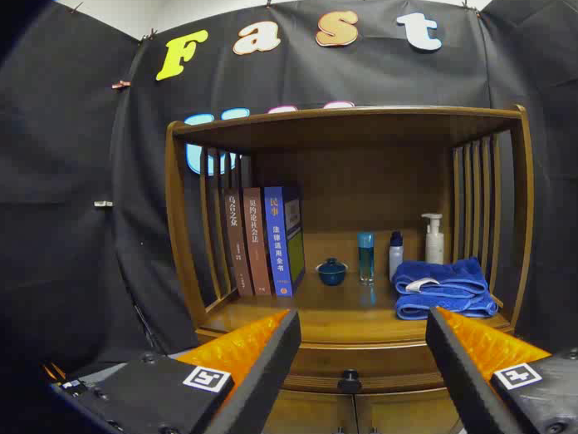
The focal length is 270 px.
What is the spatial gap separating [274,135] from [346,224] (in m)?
0.34

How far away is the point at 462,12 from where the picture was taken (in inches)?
29.30

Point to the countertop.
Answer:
(340, 313)

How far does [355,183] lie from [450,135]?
286mm

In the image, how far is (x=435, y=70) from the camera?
83.7cm

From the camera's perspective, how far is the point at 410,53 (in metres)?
0.85

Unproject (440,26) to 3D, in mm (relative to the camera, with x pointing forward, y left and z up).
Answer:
(789, -601, 1003)

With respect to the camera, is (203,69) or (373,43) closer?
(373,43)

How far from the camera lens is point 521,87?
66.8 centimetres

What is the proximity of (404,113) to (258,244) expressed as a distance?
1.334 feet

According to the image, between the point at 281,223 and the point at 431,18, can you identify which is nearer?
the point at 281,223

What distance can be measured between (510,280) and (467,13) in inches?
55.54

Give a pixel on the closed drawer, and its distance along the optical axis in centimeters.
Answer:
[357,367], 37.9 centimeters

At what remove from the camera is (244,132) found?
431mm

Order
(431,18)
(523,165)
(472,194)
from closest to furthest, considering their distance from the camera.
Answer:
1. (523,165)
2. (472,194)
3. (431,18)

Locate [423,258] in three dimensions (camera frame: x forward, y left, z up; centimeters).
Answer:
(64.6, -34.6, -13.0)

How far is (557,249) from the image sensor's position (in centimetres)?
58.7

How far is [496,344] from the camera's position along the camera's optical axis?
0.252 ft

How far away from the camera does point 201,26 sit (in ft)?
3.33
